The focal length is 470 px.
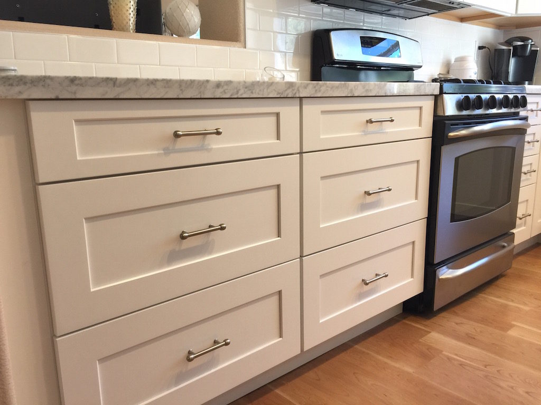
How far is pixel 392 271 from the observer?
1.70 metres

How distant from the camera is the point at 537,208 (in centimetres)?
254

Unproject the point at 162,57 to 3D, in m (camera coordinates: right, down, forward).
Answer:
(-0.37, -0.50, 1.61)

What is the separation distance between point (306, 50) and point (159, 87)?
118 cm

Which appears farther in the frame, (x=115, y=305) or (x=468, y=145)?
(x=468, y=145)

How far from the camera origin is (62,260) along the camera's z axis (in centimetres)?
92

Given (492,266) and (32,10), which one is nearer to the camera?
(32,10)

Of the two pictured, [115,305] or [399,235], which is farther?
[399,235]

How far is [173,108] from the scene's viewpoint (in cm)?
103

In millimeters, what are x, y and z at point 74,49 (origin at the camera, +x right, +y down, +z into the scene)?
(-595, -466, 1426)

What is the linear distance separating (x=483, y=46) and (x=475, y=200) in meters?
1.51

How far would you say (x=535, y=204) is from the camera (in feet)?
8.28

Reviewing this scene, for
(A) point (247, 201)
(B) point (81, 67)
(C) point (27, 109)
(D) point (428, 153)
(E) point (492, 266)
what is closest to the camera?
(C) point (27, 109)

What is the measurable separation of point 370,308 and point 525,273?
3.87ft

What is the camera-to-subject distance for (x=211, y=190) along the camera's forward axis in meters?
1.12

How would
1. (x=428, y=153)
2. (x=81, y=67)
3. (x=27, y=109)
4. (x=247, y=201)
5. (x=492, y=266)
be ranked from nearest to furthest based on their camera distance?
(x=27, y=109) → (x=247, y=201) → (x=81, y=67) → (x=428, y=153) → (x=492, y=266)

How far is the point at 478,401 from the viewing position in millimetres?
1360

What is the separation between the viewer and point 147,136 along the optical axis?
100cm

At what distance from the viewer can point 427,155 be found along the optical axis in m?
1.73

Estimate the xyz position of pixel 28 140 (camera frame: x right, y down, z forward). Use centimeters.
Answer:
(-45, -12, 87)

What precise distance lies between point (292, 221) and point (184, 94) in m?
0.48

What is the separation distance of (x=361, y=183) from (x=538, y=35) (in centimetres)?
236

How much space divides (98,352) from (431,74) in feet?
7.67
